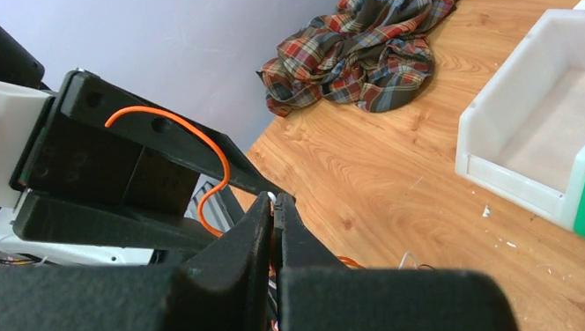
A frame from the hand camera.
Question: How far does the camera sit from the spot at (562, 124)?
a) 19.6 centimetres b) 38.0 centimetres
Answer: b

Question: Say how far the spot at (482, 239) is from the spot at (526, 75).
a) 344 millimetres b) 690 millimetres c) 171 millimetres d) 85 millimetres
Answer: c

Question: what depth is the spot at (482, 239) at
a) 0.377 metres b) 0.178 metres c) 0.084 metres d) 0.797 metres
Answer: a

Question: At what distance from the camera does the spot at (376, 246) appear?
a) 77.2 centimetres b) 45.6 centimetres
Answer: b

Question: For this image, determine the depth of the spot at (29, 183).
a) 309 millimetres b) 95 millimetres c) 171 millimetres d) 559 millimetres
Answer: c

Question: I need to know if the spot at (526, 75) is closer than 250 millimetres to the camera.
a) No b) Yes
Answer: a

